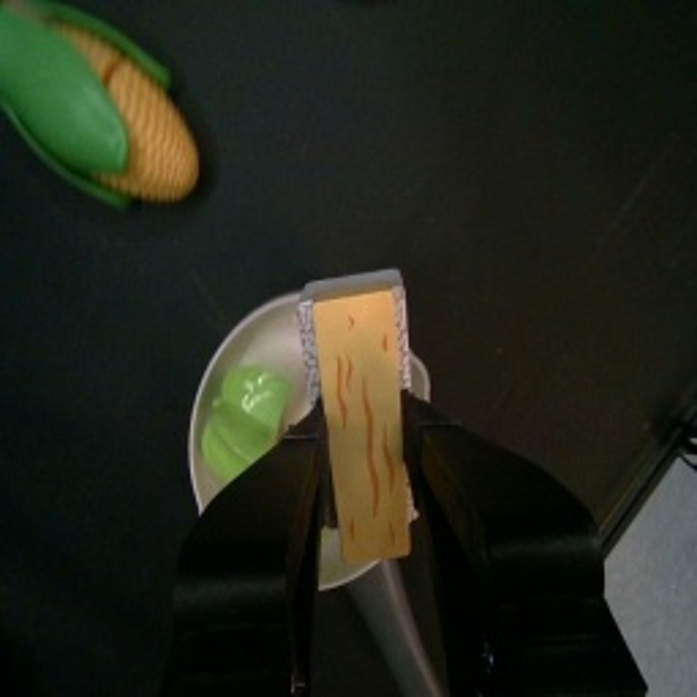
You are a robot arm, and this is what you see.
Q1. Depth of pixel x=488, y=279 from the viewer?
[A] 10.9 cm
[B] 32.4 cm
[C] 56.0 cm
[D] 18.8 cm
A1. [B]

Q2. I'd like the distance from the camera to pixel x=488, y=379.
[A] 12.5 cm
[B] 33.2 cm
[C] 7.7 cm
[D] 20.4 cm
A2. [B]

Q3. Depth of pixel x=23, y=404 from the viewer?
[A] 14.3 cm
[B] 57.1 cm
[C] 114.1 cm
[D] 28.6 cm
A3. [D]

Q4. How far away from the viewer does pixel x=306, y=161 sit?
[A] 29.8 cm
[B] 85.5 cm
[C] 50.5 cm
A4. [A]

